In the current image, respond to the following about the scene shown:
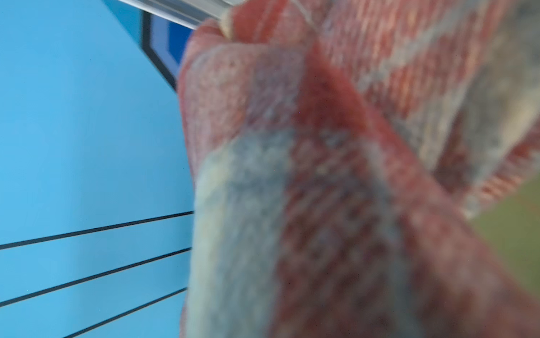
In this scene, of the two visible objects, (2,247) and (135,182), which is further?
(135,182)

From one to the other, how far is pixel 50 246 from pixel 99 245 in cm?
3.2

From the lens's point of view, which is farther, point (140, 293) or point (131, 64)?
point (140, 293)

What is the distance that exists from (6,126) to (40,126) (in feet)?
0.06

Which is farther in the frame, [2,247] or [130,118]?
[130,118]

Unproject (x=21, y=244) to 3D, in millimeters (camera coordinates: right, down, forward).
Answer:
(-170, 48, 154)

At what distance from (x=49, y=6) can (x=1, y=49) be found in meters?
0.04

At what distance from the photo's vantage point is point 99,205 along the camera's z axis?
0.618 ft

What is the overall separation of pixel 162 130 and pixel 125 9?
102mm

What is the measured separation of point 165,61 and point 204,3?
64 mm

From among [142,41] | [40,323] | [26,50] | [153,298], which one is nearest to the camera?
[26,50]

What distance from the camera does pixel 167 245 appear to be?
23.5 centimetres

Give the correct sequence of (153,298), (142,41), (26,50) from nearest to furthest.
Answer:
(26,50)
(142,41)
(153,298)

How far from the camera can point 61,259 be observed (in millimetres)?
172

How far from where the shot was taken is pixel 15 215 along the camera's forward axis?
15.0cm

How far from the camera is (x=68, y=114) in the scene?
16.7 centimetres

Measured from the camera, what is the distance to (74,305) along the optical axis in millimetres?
181

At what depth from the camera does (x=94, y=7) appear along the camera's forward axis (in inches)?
6.75

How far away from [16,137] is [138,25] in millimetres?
124

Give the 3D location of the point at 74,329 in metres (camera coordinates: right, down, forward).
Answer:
(-0.151, 0.115, 0.183)

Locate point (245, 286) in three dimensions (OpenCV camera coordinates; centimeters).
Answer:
(-0.5, 2.3, 5.3)

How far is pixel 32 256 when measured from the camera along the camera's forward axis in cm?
16.0

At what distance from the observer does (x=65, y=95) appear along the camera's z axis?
164 mm
